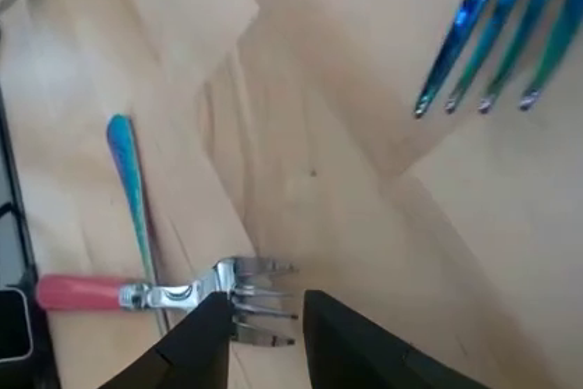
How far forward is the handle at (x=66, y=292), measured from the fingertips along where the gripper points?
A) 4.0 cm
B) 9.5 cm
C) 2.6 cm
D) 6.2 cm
B) 9.5 cm
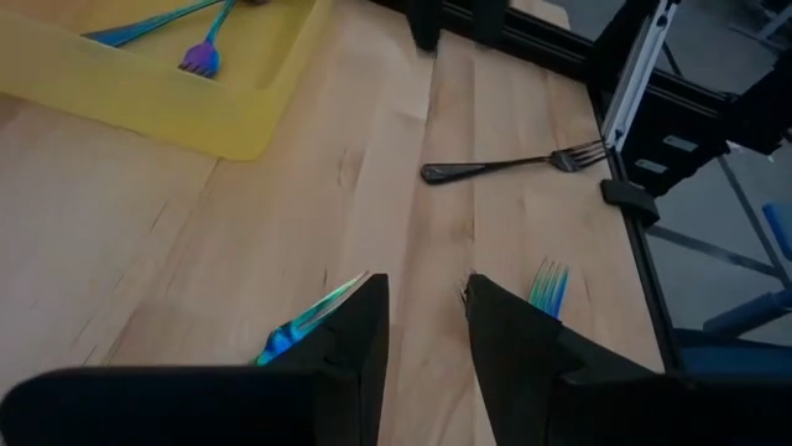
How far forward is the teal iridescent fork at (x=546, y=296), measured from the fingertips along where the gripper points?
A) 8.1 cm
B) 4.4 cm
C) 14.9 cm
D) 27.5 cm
C) 14.9 cm
